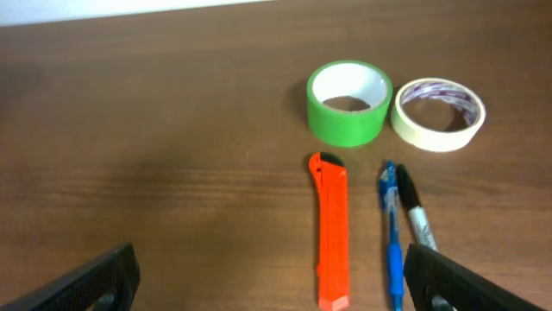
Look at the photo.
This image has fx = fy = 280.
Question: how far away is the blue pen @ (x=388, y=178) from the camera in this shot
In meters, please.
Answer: approx. 0.279 meters

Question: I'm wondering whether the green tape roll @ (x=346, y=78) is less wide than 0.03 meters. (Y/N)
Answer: N

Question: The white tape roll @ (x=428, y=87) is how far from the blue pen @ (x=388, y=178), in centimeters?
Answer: approx. 13.7 centimeters

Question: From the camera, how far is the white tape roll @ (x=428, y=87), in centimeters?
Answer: approx. 33.4 centimeters

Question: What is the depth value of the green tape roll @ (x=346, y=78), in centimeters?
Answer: approx. 34.0 centimeters

